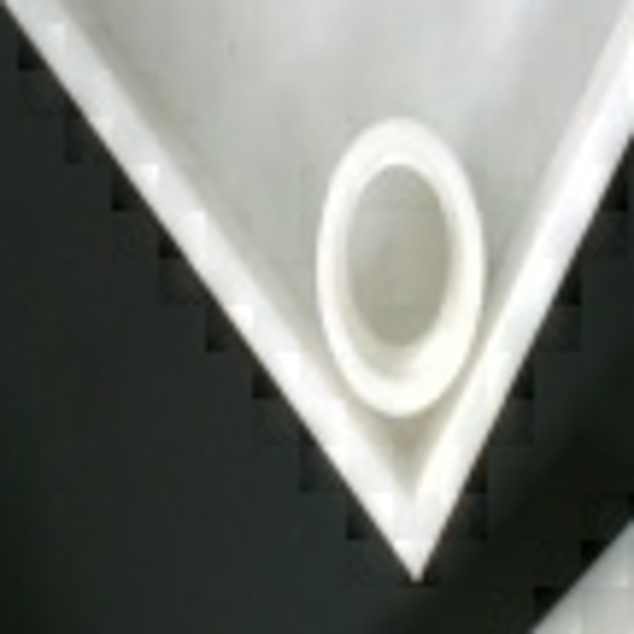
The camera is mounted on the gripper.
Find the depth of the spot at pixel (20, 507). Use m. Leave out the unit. 0.216
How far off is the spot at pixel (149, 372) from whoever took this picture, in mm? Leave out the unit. 212
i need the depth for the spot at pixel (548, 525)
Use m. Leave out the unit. 0.210
